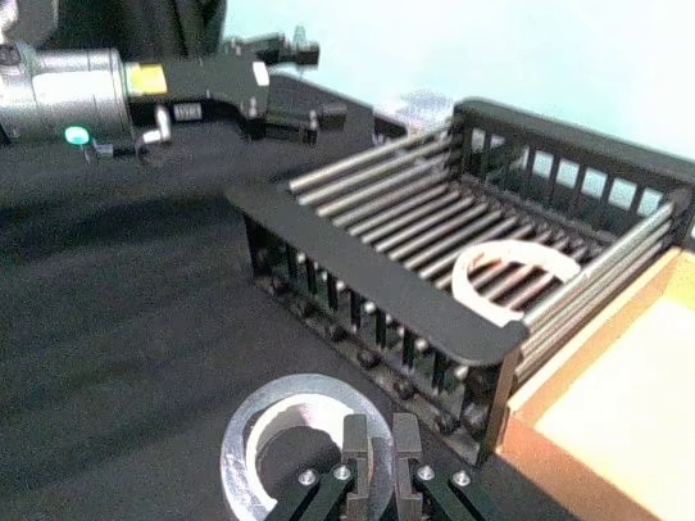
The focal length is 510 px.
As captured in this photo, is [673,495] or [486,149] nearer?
[673,495]

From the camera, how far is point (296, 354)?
1.088ft

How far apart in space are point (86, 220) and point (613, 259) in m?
0.454

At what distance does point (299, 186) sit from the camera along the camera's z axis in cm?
36.6

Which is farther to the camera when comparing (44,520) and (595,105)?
(595,105)

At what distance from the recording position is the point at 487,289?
367 mm

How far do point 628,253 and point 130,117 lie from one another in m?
0.338

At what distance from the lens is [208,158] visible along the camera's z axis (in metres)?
0.596

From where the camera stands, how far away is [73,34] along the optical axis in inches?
36.97

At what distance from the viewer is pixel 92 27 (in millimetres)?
954

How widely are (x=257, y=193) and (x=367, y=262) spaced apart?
10.9 centimetres

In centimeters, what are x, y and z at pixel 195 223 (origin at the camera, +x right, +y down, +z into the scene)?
(-14.1, -3.4, 47.4)

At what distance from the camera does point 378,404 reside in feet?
0.968

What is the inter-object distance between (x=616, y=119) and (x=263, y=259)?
0.344 m

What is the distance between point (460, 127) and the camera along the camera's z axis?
460mm

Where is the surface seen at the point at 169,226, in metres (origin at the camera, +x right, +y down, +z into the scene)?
(-0.165, -0.031, 0.474)

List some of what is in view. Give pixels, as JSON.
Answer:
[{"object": "silver tape", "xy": [276, 454]}]

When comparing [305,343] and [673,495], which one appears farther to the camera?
[305,343]
